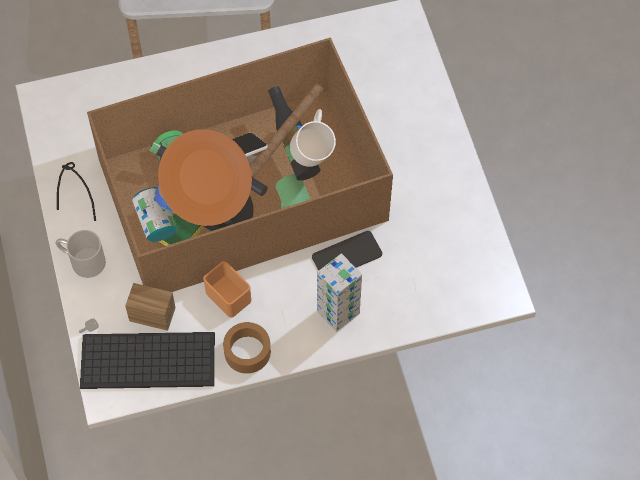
A straight line from the phone seen at (x=352, y=248) to the mug seen at (x=313, y=142) would be 0.27 m long.
Seen from the camera, the bin seen at (x=227, y=289) lies at a depth of 3.49 m.
The z-distance from the camera to the mug seen at (x=313, y=142) is 3.49 m.
Of pixel (x=11, y=122) and pixel (x=270, y=153), the shallower in depth is pixel (x=270, y=153).
The camera sees pixel (x=101, y=137) at a depth of 3.56 m.
